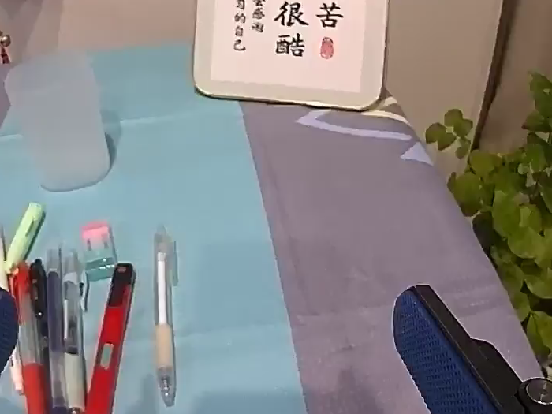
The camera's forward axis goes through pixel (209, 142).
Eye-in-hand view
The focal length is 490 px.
[request] Find the frosted plastic cup in the camera frame (x right, y forward, z up) and report its coordinates in centimeters.
[reply] (-11.3, 34.9, 3.4)
